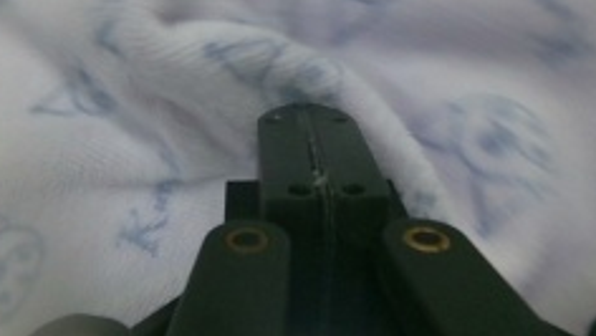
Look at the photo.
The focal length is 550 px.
Could you figure out which of the point at [369, 193] and the cloth seen at [226, 54] is farther away?
Looks like the cloth seen at [226, 54].
Estimate the distance between the camera and the point at [428, 276]. Round it.
About 3 in.
Distance from the point at [369, 193] to the cloth seen at [226, 54]? Round it.
I get 2 in.
depth from camera for the point at [104, 195]
Round it.
I'd estimate 6 in.
What is the depth value of the point at [210, 54]? Round it.
The camera is 5 in from the point at [210, 54].
Not the pixel distance, the real one: how far is the point at [104, 195] from the point at [210, 54]? Round it.
Straight line: 2 in.
what is distance between the point at [531, 152] and the point at [428, 276]
Round it.
Around 3 in.
